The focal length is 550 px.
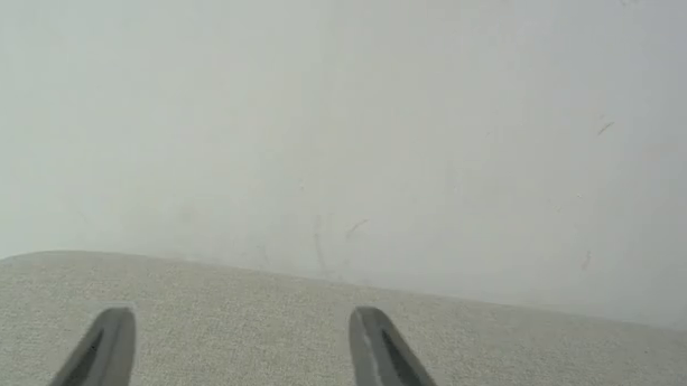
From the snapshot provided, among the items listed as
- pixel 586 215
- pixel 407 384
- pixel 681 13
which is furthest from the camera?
pixel 586 215

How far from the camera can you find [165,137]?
1.812ft

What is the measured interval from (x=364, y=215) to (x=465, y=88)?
15.2cm

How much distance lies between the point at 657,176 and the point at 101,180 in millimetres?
539

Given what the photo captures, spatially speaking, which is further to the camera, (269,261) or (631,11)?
(269,261)

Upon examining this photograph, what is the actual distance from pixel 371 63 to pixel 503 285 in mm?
265

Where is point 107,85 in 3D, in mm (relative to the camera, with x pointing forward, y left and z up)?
(533, 232, 107)

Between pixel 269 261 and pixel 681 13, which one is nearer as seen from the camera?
pixel 681 13

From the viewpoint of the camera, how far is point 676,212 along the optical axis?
554 mm

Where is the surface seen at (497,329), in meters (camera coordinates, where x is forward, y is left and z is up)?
(0.411, -0.109, -0.099)

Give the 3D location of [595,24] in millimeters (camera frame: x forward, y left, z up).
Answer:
(494, -201, 136)

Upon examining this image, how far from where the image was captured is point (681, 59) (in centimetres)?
50.1

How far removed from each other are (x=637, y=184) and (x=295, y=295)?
1.098 ft

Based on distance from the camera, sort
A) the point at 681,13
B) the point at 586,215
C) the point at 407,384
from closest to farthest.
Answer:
the point at 407,384 → the point at 681,13 → the point at 586,215

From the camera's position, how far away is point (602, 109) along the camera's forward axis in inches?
20.47

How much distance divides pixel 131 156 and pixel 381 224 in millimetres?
267

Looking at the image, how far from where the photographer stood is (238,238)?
0.59 m

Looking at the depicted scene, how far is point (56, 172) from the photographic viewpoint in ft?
1.89

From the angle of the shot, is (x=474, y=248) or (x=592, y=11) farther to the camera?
(x=474, y=248)

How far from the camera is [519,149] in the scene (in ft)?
1.76

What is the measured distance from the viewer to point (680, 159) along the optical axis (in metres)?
0.53

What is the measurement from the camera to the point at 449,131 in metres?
0.53
